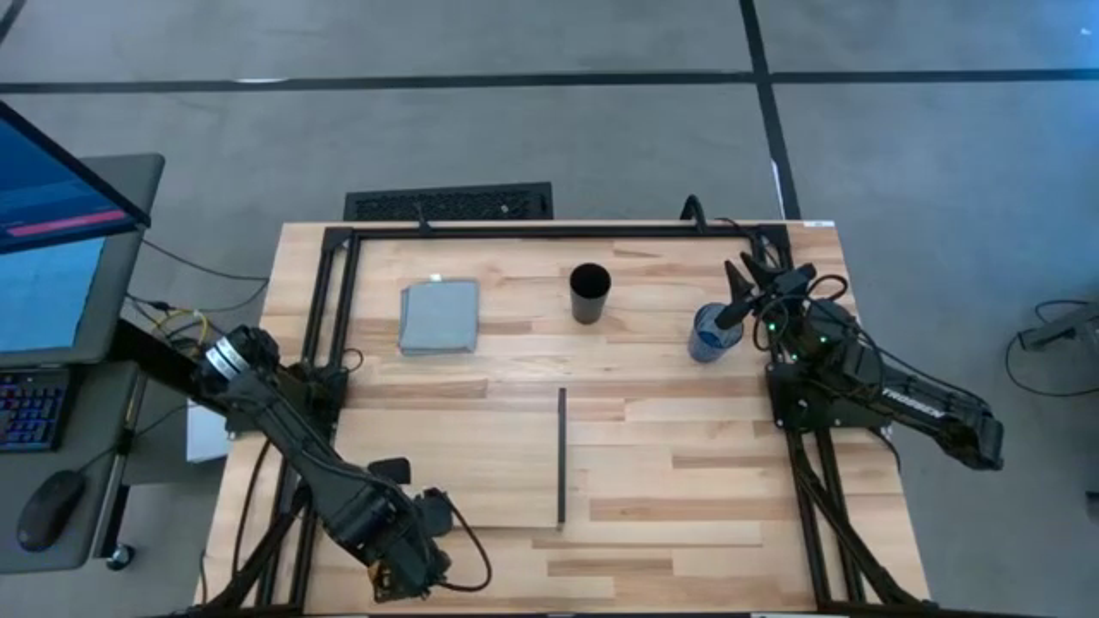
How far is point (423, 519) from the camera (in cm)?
71.8
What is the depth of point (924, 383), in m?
0.835
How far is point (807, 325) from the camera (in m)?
0.814
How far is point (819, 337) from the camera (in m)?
0.801
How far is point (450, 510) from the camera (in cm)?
73.9
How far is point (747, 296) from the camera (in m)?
0.902
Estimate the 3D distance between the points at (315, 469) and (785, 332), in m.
0.709
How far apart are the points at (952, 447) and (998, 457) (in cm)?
5.8
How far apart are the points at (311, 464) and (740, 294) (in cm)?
67.4
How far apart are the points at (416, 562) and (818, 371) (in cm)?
68.8
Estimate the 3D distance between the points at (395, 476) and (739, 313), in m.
0.576
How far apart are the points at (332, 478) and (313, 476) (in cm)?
2.1
